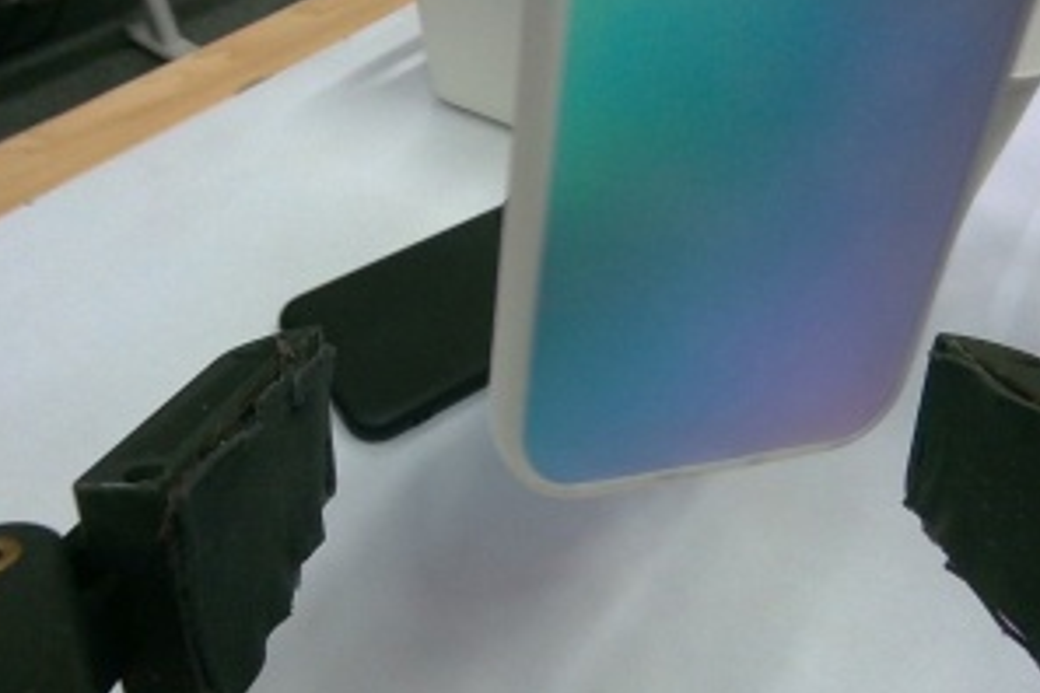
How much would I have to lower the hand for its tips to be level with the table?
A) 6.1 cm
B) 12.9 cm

B) 12.9 cm

